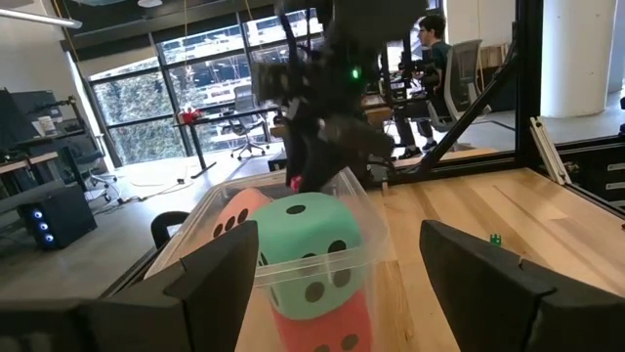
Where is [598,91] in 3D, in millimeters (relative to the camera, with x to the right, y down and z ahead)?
(3129, -964, 3447)

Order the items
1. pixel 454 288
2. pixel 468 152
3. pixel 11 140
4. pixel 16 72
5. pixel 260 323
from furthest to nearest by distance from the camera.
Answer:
pixel 16 72 > pixel 11 140 > pixel 468 152 > pixel 260 323 > pixel 454 288

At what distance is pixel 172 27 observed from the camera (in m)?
4.186

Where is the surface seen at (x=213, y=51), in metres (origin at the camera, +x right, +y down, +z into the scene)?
(-1.357, -1.709, 4.219)

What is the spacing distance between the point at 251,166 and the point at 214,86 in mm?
1279

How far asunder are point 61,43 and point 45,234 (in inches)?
114.92

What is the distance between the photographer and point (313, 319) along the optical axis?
0.240 metres

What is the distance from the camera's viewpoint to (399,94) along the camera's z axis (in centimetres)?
250.4

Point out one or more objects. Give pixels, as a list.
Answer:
- person [436, 39]

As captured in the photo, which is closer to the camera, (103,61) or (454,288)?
(454,288)

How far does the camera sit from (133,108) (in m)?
4.531

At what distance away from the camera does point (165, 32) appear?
13.807 feet

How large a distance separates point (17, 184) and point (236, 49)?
9.254 ft

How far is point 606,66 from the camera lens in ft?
11.081

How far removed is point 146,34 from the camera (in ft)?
13.898

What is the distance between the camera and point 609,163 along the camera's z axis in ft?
2.151

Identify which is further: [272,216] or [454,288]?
[272,216]

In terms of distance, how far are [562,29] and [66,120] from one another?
18.664ft
